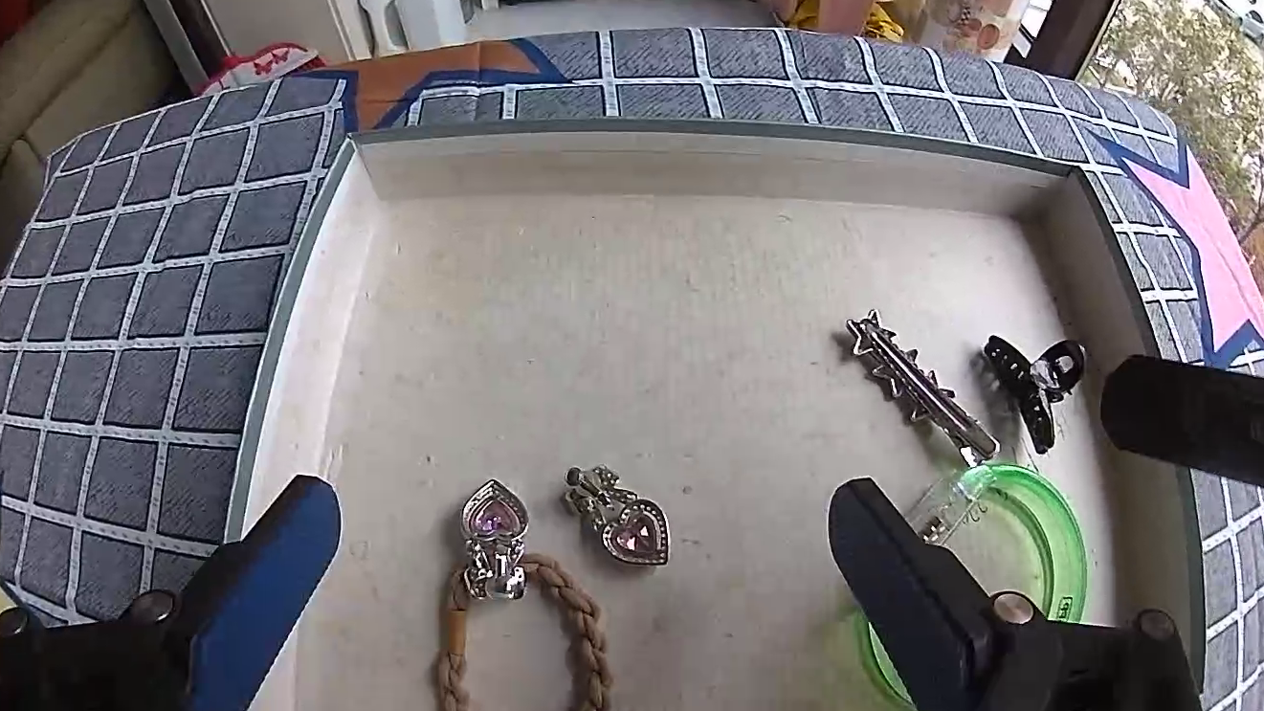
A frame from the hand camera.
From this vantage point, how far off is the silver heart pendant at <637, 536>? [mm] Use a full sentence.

Measured from the camera, the silver heart pendant at <637, 536> is 146 mm away.

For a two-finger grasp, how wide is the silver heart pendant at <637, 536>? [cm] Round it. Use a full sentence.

The estimated width of the silver heart pendant at <637, 536> is 2 cm.

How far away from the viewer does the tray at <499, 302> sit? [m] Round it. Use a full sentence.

Looking through the camera, the tray at <499, 302> is about 0.19 m away.

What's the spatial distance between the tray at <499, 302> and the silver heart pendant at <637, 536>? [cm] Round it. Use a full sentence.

The vector from the tray at <499, 302> to the silver heart pendant at <637, 536> has a length of 9 cm.

